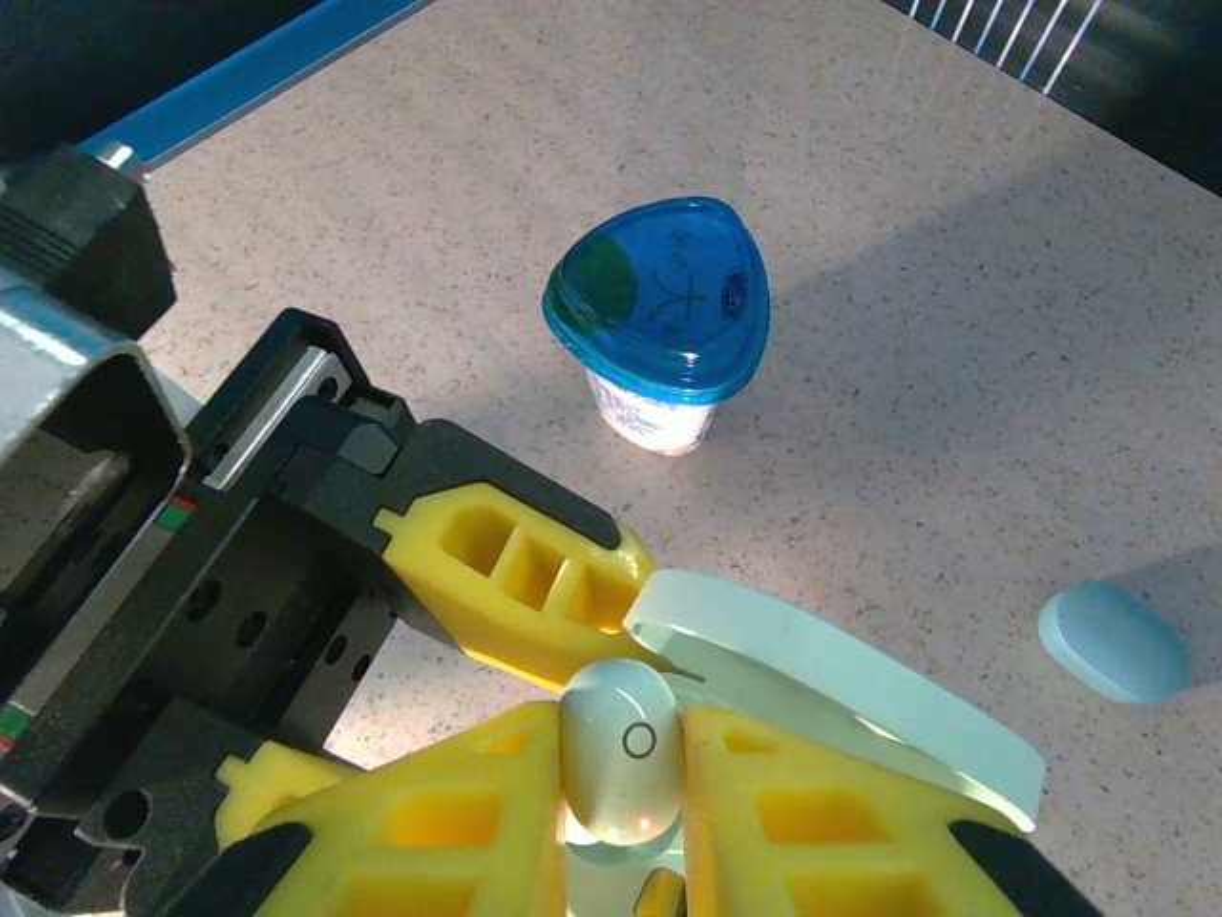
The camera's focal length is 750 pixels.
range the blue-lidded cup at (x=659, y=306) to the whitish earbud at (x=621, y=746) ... 25.5 centimeters
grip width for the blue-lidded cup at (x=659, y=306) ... 8.9 centimeters
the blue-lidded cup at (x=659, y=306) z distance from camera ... 32.0 centimeters
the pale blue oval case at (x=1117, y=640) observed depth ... 32.5 centimeters
